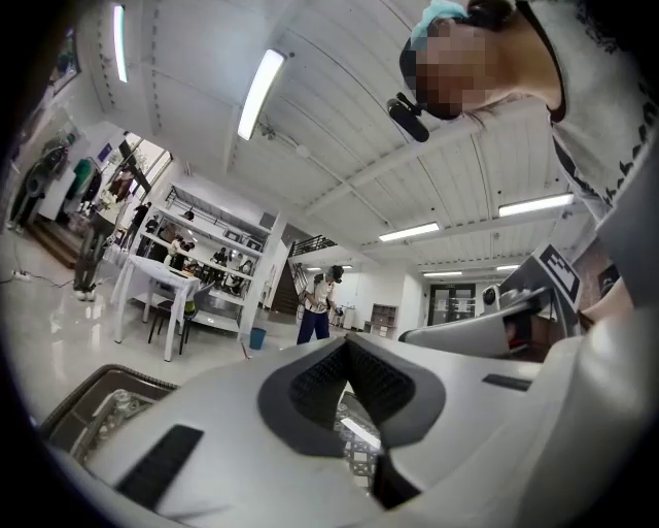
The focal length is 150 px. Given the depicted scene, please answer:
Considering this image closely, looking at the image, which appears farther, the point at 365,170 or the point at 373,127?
the point at 365,170

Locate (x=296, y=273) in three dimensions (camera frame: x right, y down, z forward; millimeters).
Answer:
(-1452, 478, 5392)

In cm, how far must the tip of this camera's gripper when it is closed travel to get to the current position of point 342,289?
507.4

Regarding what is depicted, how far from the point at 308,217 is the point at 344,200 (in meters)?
0.943

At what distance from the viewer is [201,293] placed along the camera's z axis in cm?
109.0

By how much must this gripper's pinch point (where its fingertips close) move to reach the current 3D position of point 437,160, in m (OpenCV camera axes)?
(1.165, -1.227, 1.340)

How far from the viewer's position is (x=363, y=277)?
4765 millimetres

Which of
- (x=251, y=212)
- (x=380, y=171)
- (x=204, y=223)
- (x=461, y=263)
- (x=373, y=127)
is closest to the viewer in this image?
(x=373, y=127)

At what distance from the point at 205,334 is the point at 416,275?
5.068 m

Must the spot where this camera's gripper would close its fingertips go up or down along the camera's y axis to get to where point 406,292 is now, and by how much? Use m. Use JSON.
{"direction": "down", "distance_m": 0.832}

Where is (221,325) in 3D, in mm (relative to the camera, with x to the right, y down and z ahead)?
(-1567, 887, 1742)

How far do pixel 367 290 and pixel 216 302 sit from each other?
3774mm

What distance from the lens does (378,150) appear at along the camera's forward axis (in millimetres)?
1585

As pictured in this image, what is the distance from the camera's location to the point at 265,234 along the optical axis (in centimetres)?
237.4

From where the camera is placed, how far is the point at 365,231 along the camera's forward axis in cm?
342.9

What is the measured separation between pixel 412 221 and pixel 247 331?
11.075 feet

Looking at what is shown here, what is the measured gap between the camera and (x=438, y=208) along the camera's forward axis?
85.73 inches

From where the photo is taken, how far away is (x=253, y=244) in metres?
2.233

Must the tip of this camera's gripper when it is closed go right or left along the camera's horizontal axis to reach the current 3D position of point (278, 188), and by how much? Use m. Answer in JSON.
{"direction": "left", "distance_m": 1.091}

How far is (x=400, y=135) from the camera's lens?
133.8 centimetres

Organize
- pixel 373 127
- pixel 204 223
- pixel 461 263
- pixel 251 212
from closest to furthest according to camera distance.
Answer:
pixel 373 127 → pixel 461 263 → pixel 204 223 → pixel 251 212

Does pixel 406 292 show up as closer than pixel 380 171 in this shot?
No

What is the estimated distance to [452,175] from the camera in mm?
1558

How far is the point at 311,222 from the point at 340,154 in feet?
5.480

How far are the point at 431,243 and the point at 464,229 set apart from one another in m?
0.944

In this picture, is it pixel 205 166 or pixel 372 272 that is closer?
pixel 205 166

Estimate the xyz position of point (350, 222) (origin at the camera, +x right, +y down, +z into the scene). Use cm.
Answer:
(28.8, -80.6, 321.9)
